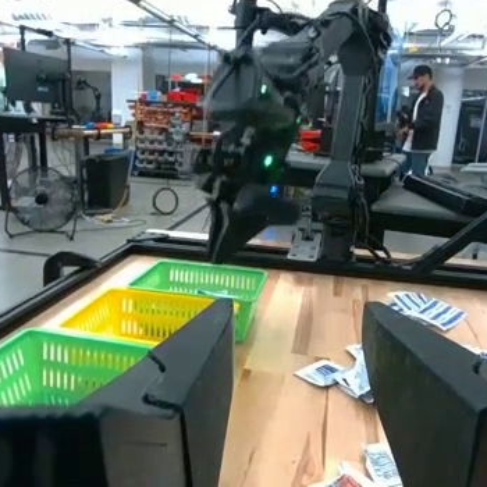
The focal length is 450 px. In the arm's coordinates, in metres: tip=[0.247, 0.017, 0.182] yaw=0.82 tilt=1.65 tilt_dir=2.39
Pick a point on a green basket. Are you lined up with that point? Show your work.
Green basket: pixel (45, 368)
Going straight down, the gripper lands: below the image
Offset right in the image ≈ -0.190 m
Offset up in the image ≈ 0.243 m
Image right, in the arm's axes = (cos(yaw), sin(yaw)) = (cos(0.82), sin(0.82)) = (0.682, 0.731)
Image up, in the arm's axes = (-sin(yaw), cos(yaw)) = (-0.731, 0.682)
Move = offset right * image right + offset up * image up = -0.190 * (0.682, 0.731) + 0.243 * (-0.731, 0.682) = (-0.307, 0.027) m
Target = tip + move = (0.247, 0.017) + (-0.307, 0.027) = (-0.060, 0.044) m
Distance to move = sqrt((-0.307)^2 + 0.027^2) = 0.308 m
Lined up (within 0.02 m)? 0.308 >= 0.02, so no
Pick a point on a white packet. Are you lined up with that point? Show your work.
White packet: pixel (320, 370)
Going straight down, the gripper lands: below the image
Offset right in the image ≈ 0.061 m
Offset up in the image ≈ 0.304 m
Image right, in the arm's axes = (cos(yaw), sin(yaw)) = (cos(0.82), sin(0.82)) = (0.682, 0.731)
Image up, in the arm's axes = (-sin(yaw), cos(yaw)) = (-0.731, 0.682)
Move = offset right * image right + offset up * image up = 0.061 * (0.682, 0.731) + 0.304 * (-0.731, 0.682) = (-0.181, 0.252) m
Target = tip + move = (0.247, 0.017) + (-0.181, 0.252) = (0.066, 0.269) m
Distance to move = sqrt((-0.181)^2 + 0.252^2) = 0.310 m
Lined up (within 0.02 m)? 0.310 >= 0.02, so no
